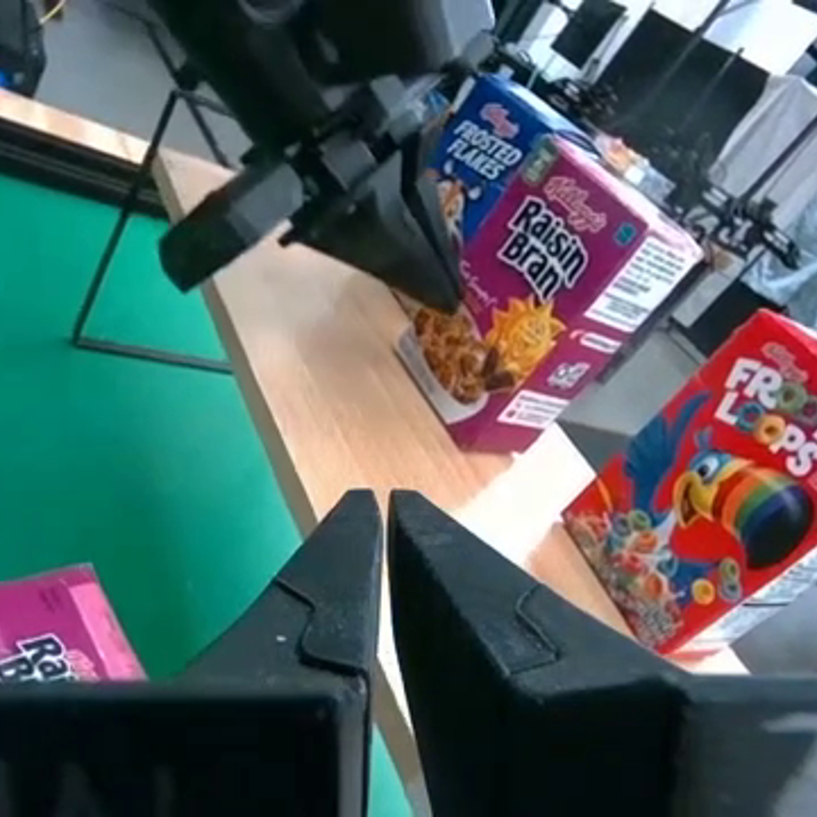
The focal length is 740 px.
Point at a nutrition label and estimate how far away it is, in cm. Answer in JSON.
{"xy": [645, 280], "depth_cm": 29.1}
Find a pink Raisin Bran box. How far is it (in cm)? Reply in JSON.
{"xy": [575, 257], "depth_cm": 29.4}
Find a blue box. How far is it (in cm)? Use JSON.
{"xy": [500, 121], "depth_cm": 37.5}
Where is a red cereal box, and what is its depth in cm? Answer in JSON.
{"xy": [781, 466], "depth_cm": 25.2}
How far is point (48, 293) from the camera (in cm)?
51.6
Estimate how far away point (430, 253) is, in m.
0.308
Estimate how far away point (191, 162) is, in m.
0.421
